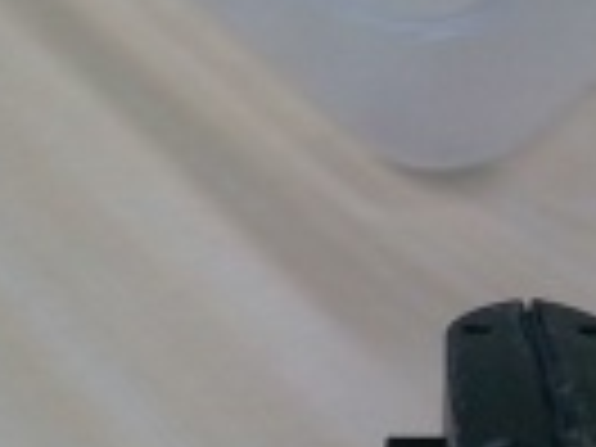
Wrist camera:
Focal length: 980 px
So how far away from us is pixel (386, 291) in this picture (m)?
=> 0.188 meters.
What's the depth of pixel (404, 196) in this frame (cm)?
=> 19.9 centimeters.
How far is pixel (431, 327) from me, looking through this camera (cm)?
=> 18.3 centimeters.
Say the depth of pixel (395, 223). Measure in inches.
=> 7.7 inches.
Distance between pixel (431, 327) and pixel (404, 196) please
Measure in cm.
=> 3.0 centimeters.
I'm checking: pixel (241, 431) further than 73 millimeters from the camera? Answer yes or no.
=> Yes.
